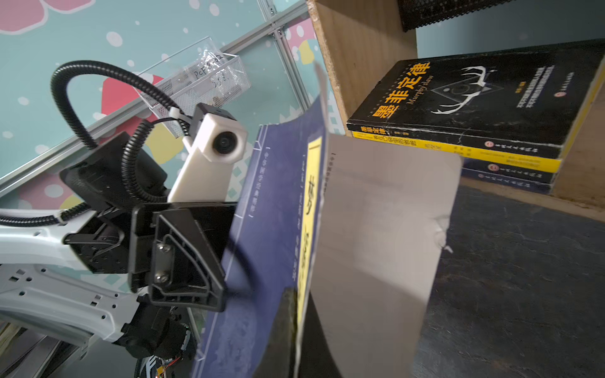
In this picture, how far from the camera is point column 299, row 283? -> From the lens, point column 299, row 283 is about 8.3 cm away.
Distance, point column 482, row 232 to point column 536, row 221? -> The distance separating point column 482, row 232 and point column 536, row 221 is roughly 8.0 cm.
I'm checking: point column 482, row 232 further than 16 cm from the camera? -> yes
Point column 299, row 283 to point column 300, row 27, how far? -> The distance separating point column 299, row 283 and point column 300, row 27 is roughly 80.1 cm.
From the camera, how far is point column 536, row 221? -> Along the camera's viewing axis, point column 536, row 221 is 36.5 cm out.
What is the depth value of point column 500, row 334? -> The depth at point column 500, row 334 is 29.1 cm.
